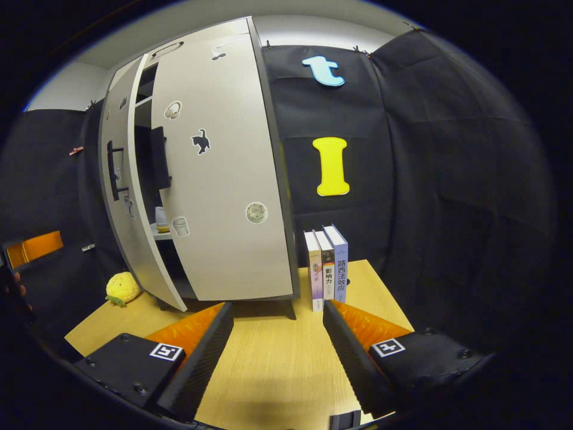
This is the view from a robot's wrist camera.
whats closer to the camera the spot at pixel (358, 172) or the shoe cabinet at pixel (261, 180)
shoe cabinet at pixel (261, 180)

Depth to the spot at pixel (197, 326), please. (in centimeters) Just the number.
9.2

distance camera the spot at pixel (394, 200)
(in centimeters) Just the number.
87.5

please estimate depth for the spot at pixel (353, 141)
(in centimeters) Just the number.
77.9

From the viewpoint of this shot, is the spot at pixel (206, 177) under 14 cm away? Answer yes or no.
No

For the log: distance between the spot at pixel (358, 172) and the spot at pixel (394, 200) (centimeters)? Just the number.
27.6

